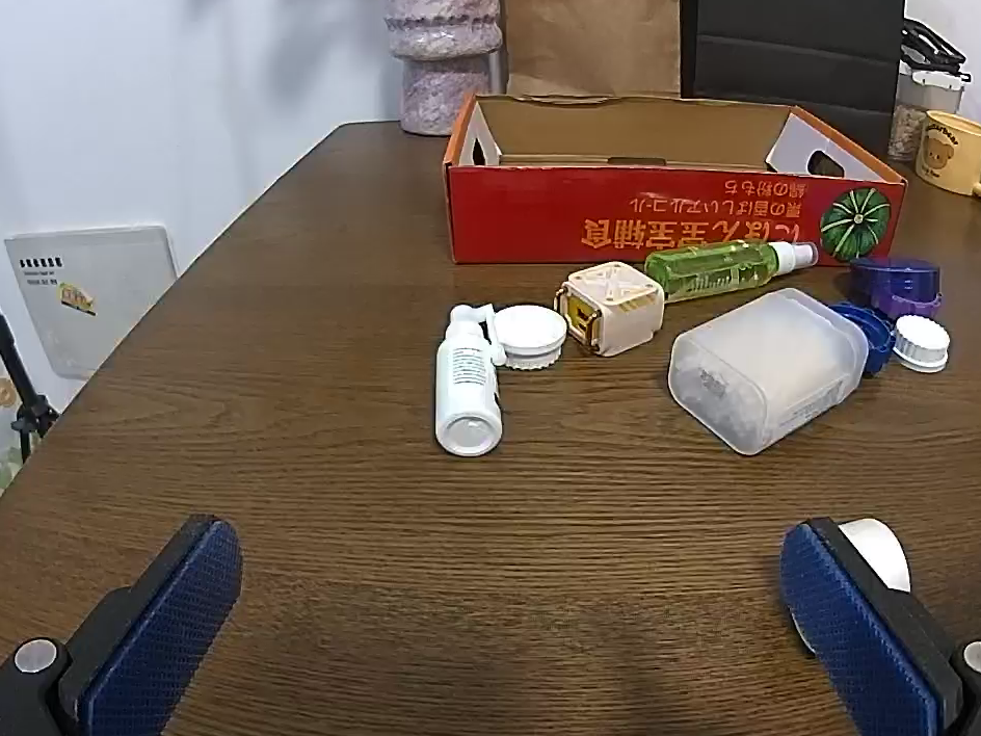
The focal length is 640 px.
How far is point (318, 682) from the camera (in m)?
0.184
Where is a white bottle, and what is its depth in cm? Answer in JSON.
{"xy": [470, 383], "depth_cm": 27.9}
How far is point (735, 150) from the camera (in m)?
0.599
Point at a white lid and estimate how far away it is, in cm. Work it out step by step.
Position in the image: (528, 339)
Endpoints: (494, 337), (565, 337)
Apparent size = 565 - 494 = 71 px
Real size ~ 3.6 cm
Depth = focal length * real size / apparent size = 640 * 3.6 / 71 = 32.5 cm
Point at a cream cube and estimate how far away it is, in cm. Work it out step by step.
Position in the image: (610, 308)
Endpoints: (566, 325), (661, 287)
Apparent size = sqrt((661 - 566)**2 + (325 - 287)**2) = 102 px
Real size ~ 5.5 cm
Depth = focal length * real size / apparent size = 640 * 5.5 / 102 = 34.5 cm
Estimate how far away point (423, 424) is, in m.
0.295
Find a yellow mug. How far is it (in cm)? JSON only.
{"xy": [957, 152], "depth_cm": 56.7}
